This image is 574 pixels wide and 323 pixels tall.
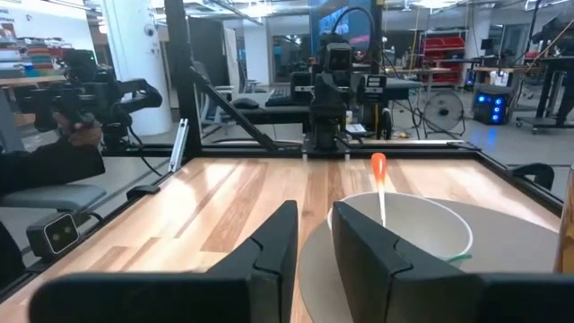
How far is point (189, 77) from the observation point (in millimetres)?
729

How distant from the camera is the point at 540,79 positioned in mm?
3968

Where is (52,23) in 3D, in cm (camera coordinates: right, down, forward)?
(-288.0, -169.3, 355.7)

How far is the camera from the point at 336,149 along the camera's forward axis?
2.460 ft

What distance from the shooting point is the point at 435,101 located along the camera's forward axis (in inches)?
142.13

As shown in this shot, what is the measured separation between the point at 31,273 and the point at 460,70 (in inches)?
212.76

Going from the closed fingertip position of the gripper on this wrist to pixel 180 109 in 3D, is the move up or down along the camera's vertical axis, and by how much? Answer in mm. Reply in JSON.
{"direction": "up", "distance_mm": 154}

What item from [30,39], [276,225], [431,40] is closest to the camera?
[276,225]

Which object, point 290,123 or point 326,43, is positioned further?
point 290,123

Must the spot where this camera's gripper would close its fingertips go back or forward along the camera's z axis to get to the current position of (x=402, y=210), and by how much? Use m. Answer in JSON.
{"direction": "forward", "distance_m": 0.271}

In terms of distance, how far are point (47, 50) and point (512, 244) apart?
435.0cm

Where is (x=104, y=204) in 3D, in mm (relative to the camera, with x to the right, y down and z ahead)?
(-343, 78, 544)

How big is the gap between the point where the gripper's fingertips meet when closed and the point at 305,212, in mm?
392

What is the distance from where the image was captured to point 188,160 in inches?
30.66

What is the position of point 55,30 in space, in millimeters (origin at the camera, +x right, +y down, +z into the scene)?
(-2863, -1615, 3576)

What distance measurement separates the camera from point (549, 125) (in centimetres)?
358.0

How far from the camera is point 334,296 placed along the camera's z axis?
31.5 centimetres

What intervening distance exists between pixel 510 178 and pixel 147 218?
26.66 inches

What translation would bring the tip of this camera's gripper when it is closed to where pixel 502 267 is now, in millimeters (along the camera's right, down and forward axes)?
(244, 106, 236)

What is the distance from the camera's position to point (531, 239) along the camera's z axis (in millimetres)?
395

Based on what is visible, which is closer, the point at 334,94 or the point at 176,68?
the point at 334,94

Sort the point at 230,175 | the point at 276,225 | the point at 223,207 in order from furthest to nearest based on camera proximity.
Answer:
the point at 230,175
the point at 223,207
the point at 276,225

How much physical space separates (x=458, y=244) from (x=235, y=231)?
0.29 metres

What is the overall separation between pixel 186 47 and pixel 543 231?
0.77 metres

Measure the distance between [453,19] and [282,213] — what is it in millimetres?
5554

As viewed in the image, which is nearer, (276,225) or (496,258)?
(276,225)

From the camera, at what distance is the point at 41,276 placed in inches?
14.23
